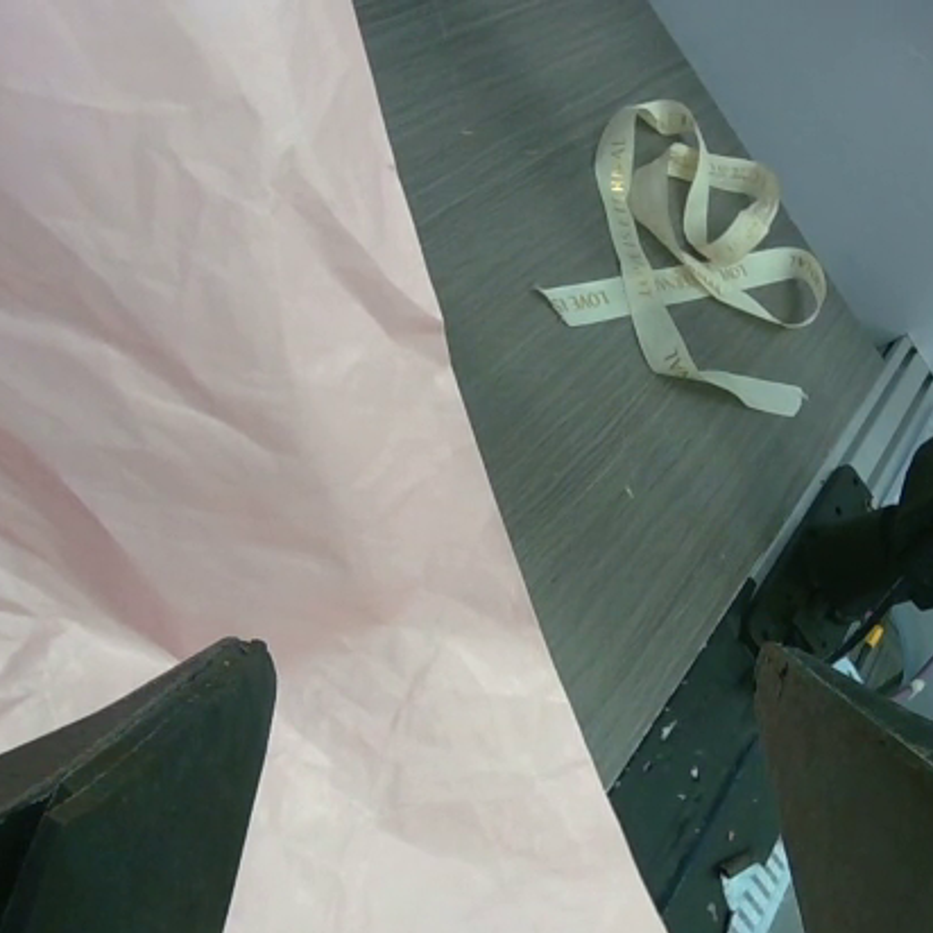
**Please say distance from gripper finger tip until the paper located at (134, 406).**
18.3 cm

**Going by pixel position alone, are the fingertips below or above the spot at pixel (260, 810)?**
above

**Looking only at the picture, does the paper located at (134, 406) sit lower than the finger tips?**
no

